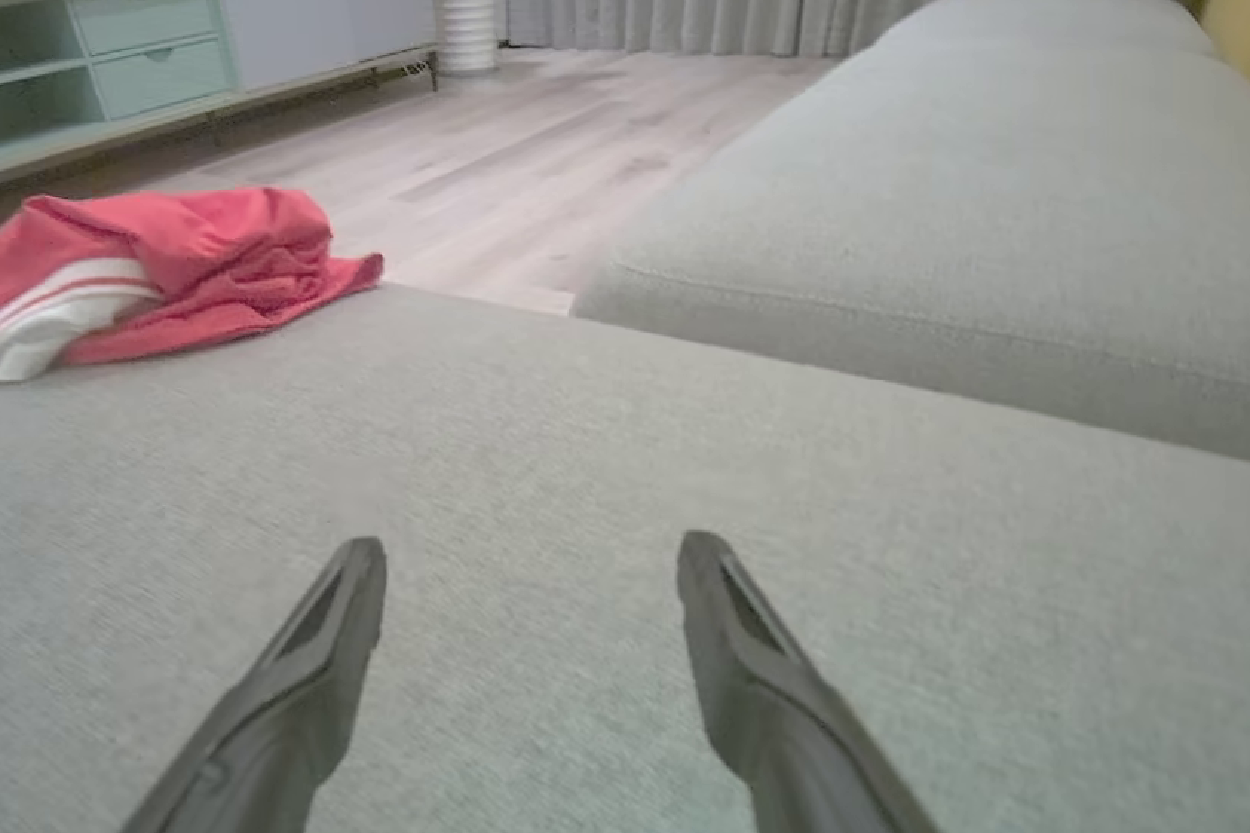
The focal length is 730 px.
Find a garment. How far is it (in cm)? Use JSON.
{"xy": [164, 269], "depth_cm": 35.1}
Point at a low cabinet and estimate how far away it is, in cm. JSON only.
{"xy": [89, 54], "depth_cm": 182.6}
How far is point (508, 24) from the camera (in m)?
3.71
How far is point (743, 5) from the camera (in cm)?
313.1
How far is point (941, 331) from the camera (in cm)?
43.2
